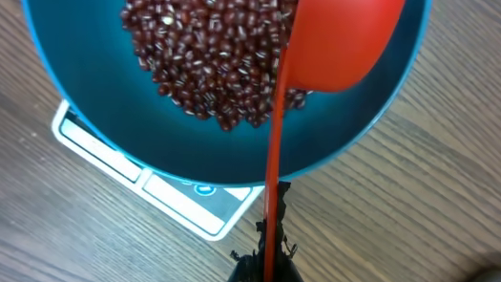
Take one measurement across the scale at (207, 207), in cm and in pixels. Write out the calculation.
Actual size ≈ 15.0 cm
Edge pixels: (55, 135), (240, 215)
Apparent size = √((240 - 55)² + (215 - 135)²) = 202 px
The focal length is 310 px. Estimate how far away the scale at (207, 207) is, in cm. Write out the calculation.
Distance = focal length · actual size / apparent size = 310 · 15.0 / 202 = 23.0 cm
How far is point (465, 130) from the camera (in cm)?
23.9
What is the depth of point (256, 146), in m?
0.184
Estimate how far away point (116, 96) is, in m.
0.158
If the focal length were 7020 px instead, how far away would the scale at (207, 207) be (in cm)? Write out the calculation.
Distance = focal length · actual size / apparent size = 7020 · 15.0 / 202 = 521.3 cm
